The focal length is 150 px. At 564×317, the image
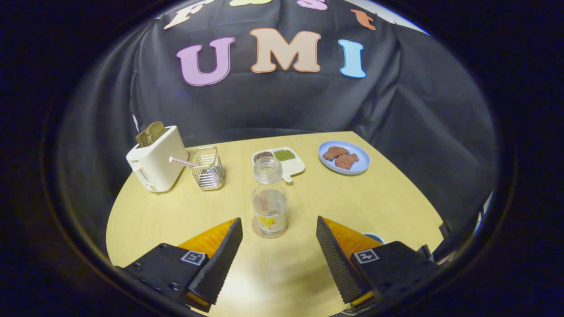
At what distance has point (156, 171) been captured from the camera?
0.300 m

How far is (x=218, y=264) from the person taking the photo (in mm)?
65

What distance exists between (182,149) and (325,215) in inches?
20.23

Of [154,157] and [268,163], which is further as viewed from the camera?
[154,157]

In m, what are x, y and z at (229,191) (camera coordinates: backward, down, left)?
(-0.375, 0.101, 0.141)

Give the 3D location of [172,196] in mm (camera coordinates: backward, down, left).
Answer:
(-343, 125, 328)

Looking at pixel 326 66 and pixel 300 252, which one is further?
pixel 326 66

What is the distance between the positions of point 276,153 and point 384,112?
870 millimetres

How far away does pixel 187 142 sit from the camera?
69.0 centimetres

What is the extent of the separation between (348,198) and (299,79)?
25.07 inches

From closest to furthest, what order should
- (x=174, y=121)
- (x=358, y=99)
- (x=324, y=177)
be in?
(x=324, y=177) < (x=174, y=121) < (x=358, y=99)

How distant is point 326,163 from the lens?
455mm

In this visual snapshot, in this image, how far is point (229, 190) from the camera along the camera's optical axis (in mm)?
378

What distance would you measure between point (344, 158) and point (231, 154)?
403mm

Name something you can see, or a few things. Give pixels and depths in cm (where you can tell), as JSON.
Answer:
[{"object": "clear plastic bottle", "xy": [270, 198]}, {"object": "blue plate", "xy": [343, 158], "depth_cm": 48.7}, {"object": "yellow table", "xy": [379, 199], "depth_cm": 34.3}, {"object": "white toaster", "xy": [157, 159], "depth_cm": 29.8}, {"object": "round coaster", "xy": [260, 232], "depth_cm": 27.3}, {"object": "clear holder", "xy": [208, 169]}]

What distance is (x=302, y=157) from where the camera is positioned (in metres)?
0.520

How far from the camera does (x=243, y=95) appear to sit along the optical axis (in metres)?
0.627

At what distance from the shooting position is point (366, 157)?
48.9 centimetres
